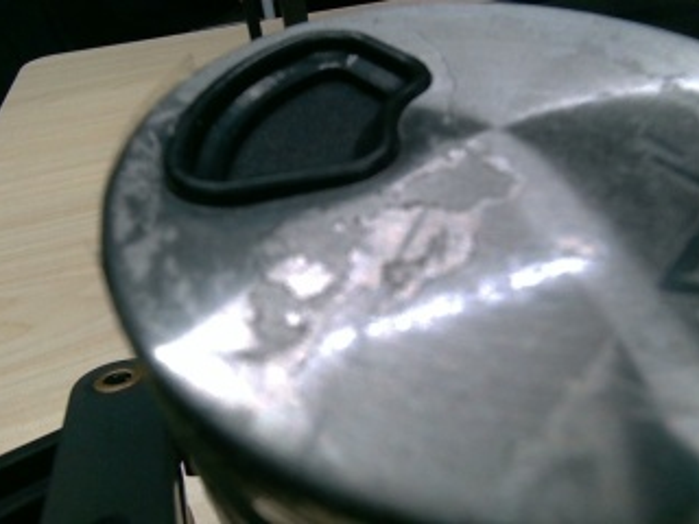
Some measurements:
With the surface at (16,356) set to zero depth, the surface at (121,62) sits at 0.24 m.
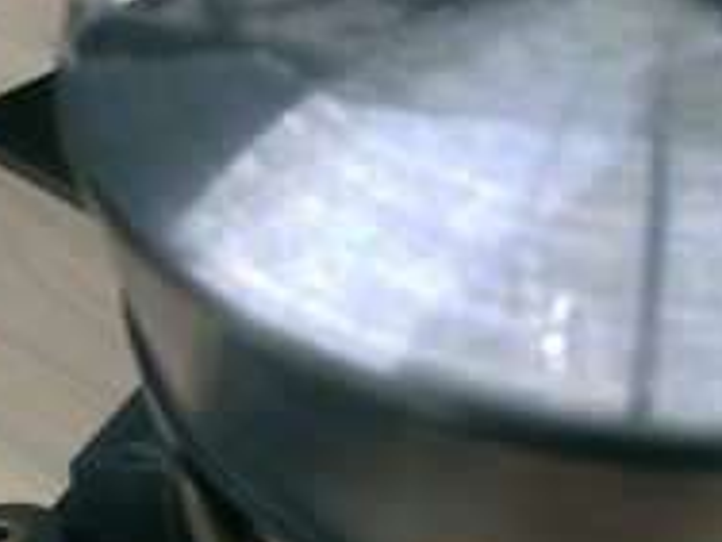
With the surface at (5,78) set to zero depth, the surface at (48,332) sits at -0.15 m.
